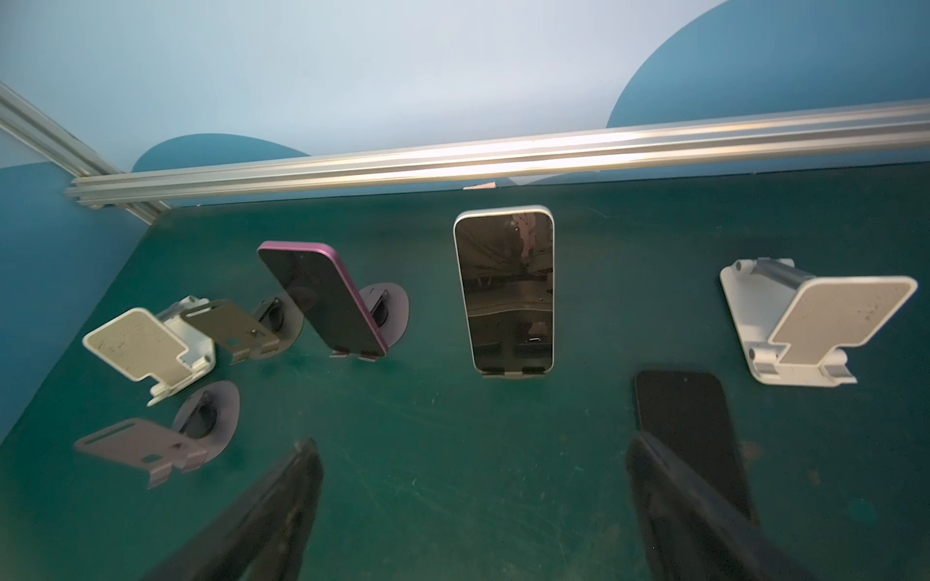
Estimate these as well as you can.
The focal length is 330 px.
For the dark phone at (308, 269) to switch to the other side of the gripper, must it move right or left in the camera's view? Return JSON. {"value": "right"}
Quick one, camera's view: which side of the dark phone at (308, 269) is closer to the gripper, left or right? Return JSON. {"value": "right"}
